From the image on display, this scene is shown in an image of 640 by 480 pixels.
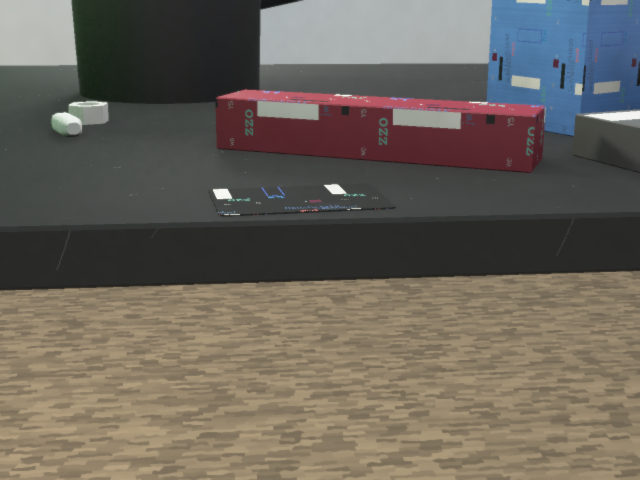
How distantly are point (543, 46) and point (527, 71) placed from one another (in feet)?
0.076

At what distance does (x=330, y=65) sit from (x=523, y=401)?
1419 mm

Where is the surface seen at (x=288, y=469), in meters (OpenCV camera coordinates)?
(-0.066, 0.483, 2.006)

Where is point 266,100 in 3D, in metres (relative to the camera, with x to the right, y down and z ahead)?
(-0.033, -0.086, 0.589)

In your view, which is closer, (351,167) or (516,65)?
(351,167)

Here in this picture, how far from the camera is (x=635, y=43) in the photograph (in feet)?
2.201

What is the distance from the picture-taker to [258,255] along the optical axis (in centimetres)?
44.0

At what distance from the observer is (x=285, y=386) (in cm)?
240.5

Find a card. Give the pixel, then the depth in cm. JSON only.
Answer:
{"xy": [298, 199], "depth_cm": 47.4}

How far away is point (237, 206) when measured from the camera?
45.9 cm

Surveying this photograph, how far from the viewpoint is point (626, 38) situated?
0.664 meters

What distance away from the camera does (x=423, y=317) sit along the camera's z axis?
9.474 feet

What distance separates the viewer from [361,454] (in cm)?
207.0

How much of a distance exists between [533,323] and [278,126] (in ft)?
7.782

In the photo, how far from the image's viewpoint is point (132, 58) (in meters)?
0.800

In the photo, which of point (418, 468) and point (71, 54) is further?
point (71, 54)

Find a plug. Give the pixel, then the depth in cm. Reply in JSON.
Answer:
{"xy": [66, 124], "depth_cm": 64.1}

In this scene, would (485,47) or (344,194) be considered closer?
(344,194)

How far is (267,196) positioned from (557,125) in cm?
28.0
